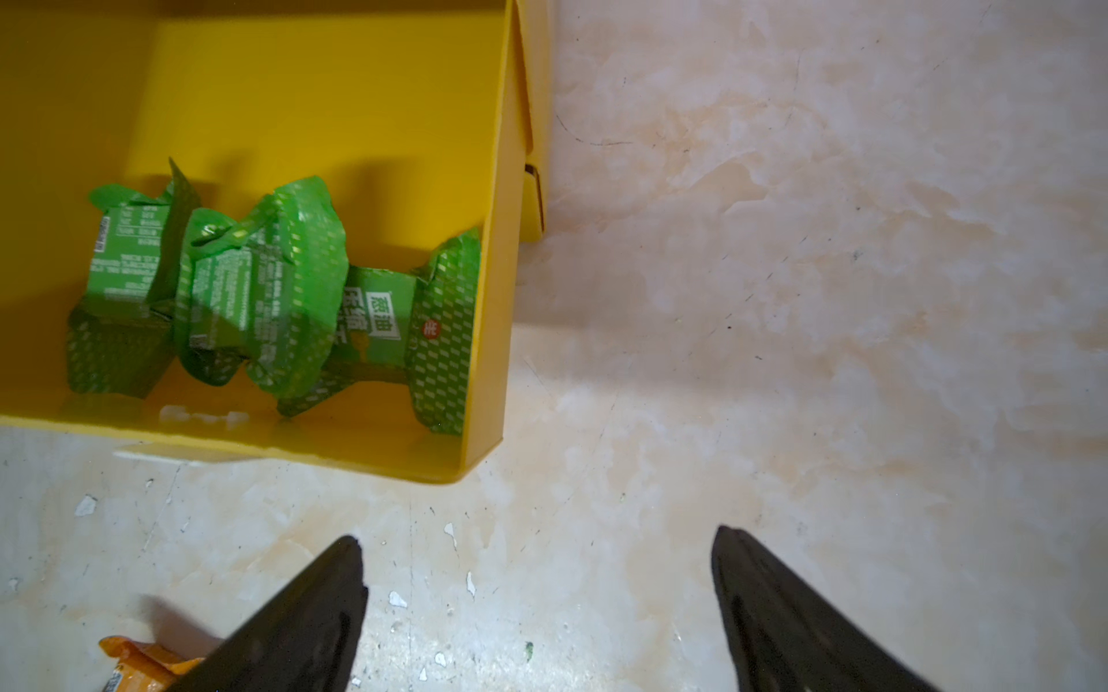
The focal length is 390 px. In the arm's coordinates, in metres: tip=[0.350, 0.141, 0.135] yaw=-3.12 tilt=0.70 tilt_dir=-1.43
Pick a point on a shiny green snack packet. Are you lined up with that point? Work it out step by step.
Shiny green snack packet: at (263, 267)
Going straight down, the gripper lands at: (563, 486)
Error right in the picture ≈ -0.098 m
Error up in the picture ≈ 0.077 m
Picture right, in the arm's axes = (cos(yaw), sin(yaw)) = (cos(-3.12), sin(-3.12)) = (-1.000, -0.022)
Picture up, in the arm's axes = (-sin(yaw), cos(yaw)) = (0.022, -1.000)
Move = error right × picture right + error up × picture up = -0.098 × (-1.000, -0.022) + 0.077 × (0.022, -1.000) = (0.100, -0.075) m
Target = tip + move = (0.350, 0.141) + (0.100, -0.075) = (0.450, 0.066) m
Distance to move = √(0.100² + (-0.075)²) = 0.125 m
Lined up (within 0.02 m)? 0.125 ≥ 0.02, so no
